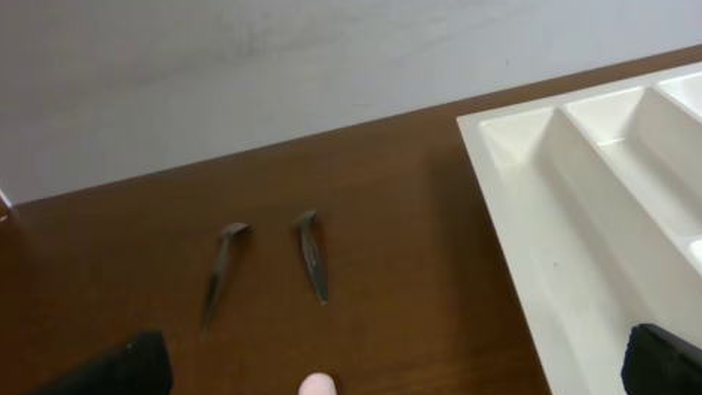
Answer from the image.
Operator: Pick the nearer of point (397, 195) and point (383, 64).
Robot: Comparing point (397, 195) with point (383, 64), the nearer to the camera is point (397, 195).
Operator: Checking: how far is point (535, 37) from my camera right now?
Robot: The range from the camera to point (535, 37) is 22.0 inches.
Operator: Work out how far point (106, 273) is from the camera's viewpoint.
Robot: Point (106, 273) has a depth from the camera of 19.3 inches.
